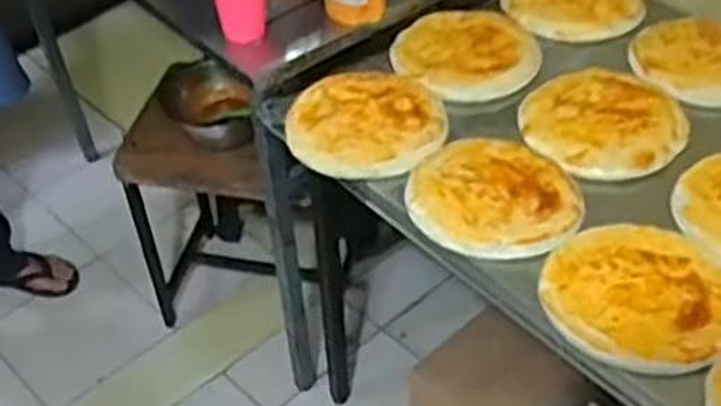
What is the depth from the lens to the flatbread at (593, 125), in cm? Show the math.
Edge pixels: (517, 125), (690, 125)
True size across the view ~ 21.9 cm
Size in pixels = 690 - 517 = 173 px
Focal length ~ 900 px
Depth = focal length * true size / size in pixels = 900 * 21.9 / 173 = 113.9 cm
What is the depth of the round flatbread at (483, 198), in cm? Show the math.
Edge pixels: (403, 198), (583, 198)
True size across the view ~ 21.1 cm
Size in pixels = 583 - 403 = 180 px
Depth = focal length * true size / size in pixels = 900 * 21.1 / 180 = 105.5 cm
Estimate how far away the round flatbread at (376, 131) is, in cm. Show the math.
Edge pixels: (284, 125), (448, 125)
True size across the view ~ 21.3 cm
Size in pixels = 448 - 284 = 164 px
Depth = focal length * true size / size in pixels = 900 * 21.3 / 164 = 116.9 cm
